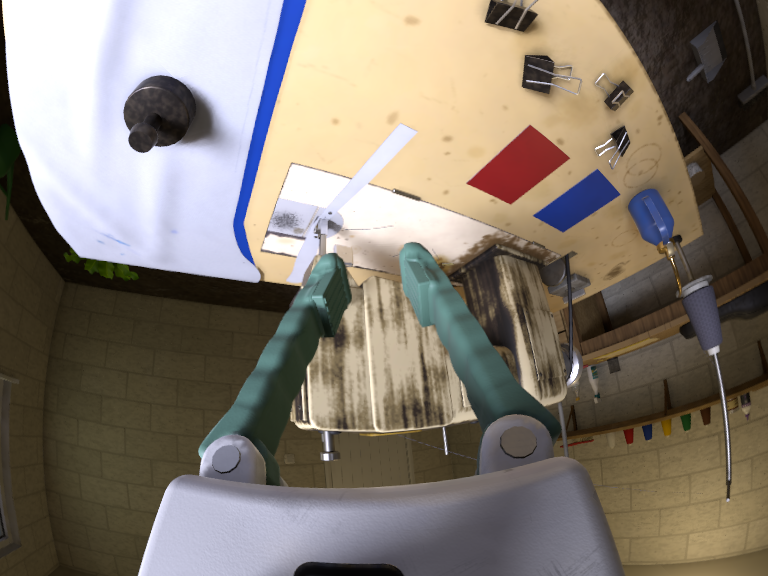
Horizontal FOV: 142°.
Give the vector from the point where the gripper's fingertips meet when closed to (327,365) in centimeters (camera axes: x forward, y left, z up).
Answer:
(9.2, 4.5, -7.7)

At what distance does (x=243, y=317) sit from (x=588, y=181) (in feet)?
8.775

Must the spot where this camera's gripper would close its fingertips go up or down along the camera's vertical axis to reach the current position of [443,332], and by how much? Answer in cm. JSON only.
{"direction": "down", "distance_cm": 2.6}

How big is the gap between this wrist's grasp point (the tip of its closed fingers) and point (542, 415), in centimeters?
12.4

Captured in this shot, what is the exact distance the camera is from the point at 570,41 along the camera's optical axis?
0.519 ft

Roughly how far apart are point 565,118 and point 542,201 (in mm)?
136

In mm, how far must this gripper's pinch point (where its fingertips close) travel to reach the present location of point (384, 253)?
276

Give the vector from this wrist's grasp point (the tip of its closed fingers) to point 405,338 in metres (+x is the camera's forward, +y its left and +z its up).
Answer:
(0.143, -0.028, -0.061)

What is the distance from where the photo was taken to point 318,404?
249mm

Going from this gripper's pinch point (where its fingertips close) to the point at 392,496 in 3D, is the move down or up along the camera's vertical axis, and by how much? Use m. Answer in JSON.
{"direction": "down", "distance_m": 0.047}

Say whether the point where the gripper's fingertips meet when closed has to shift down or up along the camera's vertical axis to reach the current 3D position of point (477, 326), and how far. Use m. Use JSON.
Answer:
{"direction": "down", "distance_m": 0.022}

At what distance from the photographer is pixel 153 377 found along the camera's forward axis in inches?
74.79

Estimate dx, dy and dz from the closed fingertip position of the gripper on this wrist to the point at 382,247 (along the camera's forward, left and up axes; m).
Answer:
(0.257, -0.003, 0.049)

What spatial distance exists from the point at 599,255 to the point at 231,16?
2.174 feet

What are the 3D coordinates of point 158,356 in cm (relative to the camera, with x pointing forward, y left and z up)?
(198.6, 181.6, -55.2)

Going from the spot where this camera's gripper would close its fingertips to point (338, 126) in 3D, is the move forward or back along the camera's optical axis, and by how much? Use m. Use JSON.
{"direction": "forward", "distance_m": 0.065}

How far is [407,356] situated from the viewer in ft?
1.022

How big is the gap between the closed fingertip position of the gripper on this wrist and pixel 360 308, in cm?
13.8

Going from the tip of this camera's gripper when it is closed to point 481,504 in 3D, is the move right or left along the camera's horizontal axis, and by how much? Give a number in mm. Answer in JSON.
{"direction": "right", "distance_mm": 23}

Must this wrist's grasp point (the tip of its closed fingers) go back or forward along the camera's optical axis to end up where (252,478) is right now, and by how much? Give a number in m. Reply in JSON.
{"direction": "back", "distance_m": 0.114}
